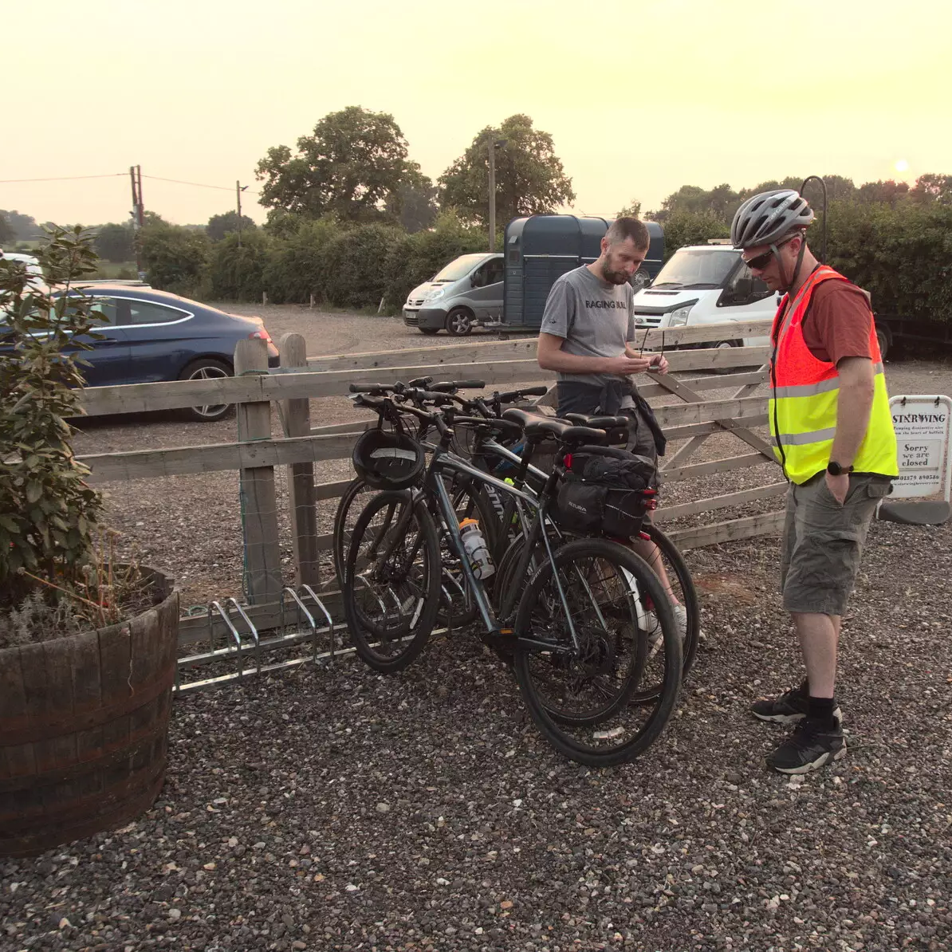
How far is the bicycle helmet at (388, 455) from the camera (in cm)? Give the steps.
Endpoints: (352, 458), (424, 458)
Actual size ~ 30.1 cm
Apparent size = 424 - 352 = 72 px
Focal length ~ 1020 px
Depth = focal length * actual size / apparent size = 1020 * 30.1 / 72 = 426.4 cm
